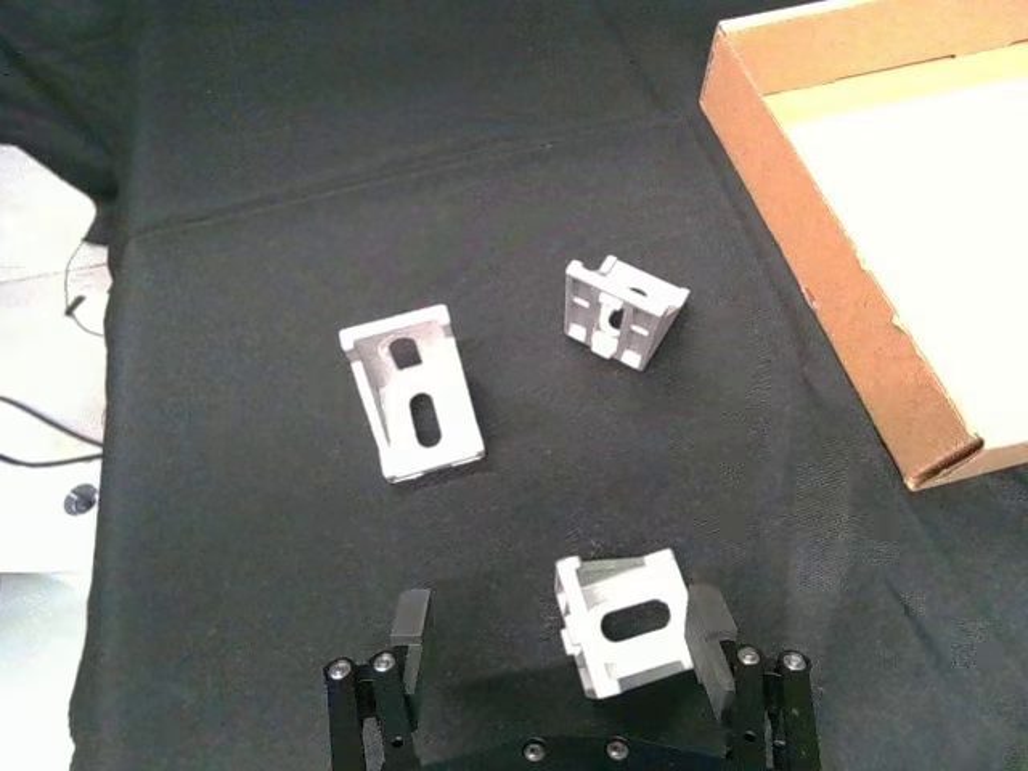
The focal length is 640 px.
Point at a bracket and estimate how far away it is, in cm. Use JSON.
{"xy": [405, 360], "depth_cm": 23.1}
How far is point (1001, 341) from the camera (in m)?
0.240
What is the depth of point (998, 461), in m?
0.203
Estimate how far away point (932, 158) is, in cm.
28.3
